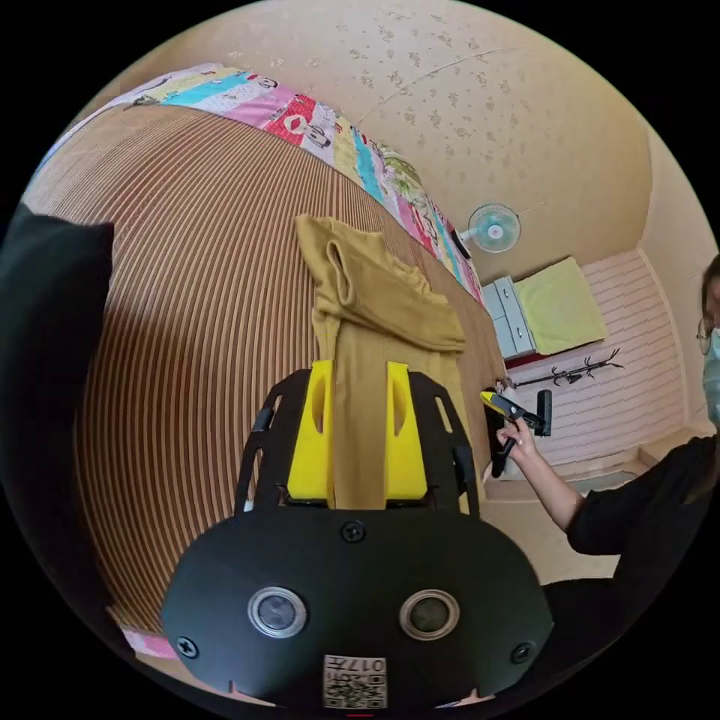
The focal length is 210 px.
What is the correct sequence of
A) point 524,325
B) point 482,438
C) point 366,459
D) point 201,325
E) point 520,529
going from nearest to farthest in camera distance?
point 201,325
point 366,459
point 482,438
point 520,529
point 524,325

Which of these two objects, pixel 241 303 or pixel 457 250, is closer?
pixel 241 303

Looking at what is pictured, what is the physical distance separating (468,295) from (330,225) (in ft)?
2.76

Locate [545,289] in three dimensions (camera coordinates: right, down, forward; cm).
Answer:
(184.5, -79.9, 158.3)

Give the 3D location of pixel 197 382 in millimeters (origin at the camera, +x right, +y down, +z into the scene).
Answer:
(-131, 11, 135)

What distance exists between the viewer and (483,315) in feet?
3.36

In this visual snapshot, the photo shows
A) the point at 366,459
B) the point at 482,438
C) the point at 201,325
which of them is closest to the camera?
the point at 201,325

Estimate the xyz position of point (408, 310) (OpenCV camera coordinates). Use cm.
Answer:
(8.3, -10.8, 38.4)

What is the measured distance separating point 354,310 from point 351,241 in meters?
0.15

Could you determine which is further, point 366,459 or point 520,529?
point 520,529

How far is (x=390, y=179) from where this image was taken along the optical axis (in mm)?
641

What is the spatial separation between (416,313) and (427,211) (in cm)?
73.9

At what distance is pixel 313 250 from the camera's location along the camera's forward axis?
0.743 ft

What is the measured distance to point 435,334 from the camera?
440 mm

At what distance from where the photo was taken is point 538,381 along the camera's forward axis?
176.4cm

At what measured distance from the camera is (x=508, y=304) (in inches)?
69.26

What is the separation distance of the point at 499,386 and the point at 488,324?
1.617ft

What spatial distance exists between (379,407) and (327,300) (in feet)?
0.48

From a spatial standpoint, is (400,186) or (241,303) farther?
(400,186)

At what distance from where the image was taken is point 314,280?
0.25 metres

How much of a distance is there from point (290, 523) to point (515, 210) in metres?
1.90

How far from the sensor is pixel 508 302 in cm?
176.4

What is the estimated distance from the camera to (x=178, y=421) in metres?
0.12
